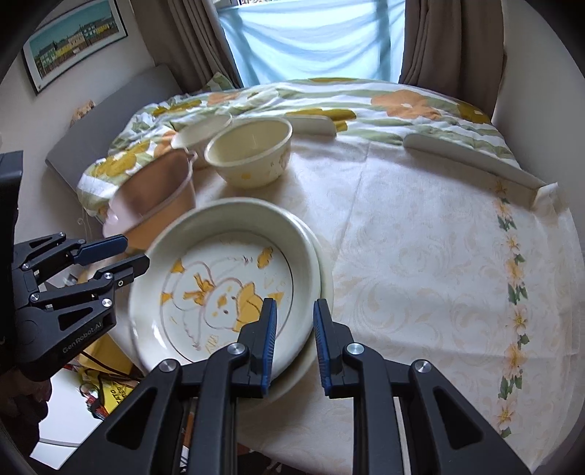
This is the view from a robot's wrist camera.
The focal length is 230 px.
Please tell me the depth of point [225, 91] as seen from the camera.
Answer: 1088 millimetres.
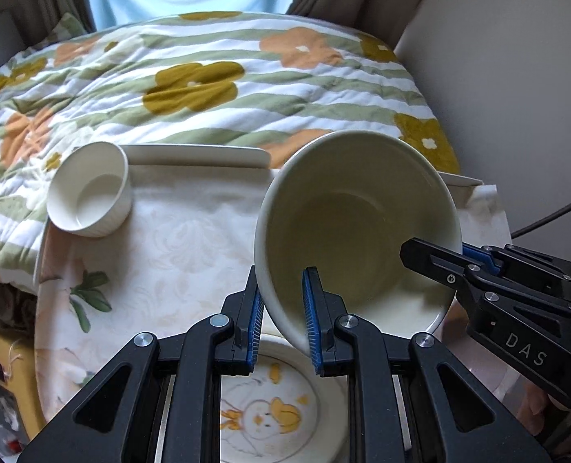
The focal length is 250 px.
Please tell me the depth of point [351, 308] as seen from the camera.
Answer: 149 millimetres.
